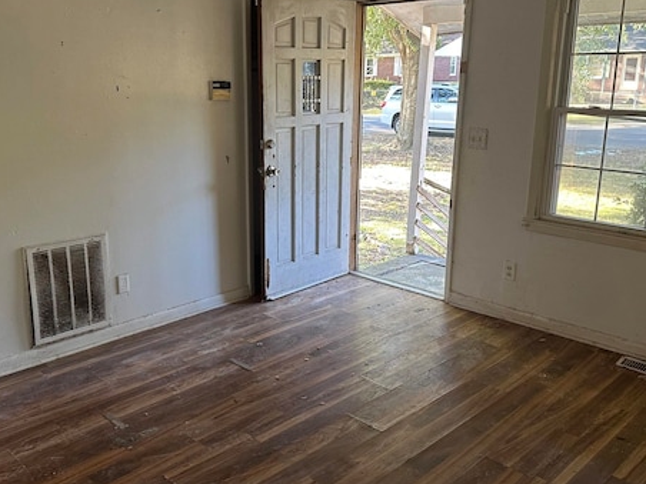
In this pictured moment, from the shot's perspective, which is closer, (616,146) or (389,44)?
(616,146)

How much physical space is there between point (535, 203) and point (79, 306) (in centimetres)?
275

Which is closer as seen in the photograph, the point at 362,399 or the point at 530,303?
the point at 362,399

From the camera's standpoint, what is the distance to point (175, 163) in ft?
12.1

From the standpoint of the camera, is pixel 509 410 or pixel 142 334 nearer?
pixel 509 410

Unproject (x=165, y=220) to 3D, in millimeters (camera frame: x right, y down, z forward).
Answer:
(-971, -132, 3719)

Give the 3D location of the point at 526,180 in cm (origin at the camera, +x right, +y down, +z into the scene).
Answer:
(123, -37, 381)

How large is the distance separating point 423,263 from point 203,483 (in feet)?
11.1

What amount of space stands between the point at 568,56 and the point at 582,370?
1.76 metres

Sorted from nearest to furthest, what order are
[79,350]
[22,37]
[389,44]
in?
[22,37]
[79,350]
[389,44]

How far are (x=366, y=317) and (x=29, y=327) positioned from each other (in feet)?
6.69

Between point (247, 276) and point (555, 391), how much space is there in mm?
2108

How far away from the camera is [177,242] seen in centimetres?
383

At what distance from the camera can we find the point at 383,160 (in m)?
9.69

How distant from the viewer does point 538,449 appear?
2.68 metres

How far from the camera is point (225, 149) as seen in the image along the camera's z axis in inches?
156

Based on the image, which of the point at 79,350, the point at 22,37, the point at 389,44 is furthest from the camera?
the point at 389,44

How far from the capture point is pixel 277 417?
2847 mm

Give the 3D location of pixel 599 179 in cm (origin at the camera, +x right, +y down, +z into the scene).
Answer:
(157, -36, 362)

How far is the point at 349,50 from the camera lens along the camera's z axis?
441cm

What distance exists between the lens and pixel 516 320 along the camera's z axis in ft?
13.2

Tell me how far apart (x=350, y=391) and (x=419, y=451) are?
561mm

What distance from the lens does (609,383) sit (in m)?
3.27
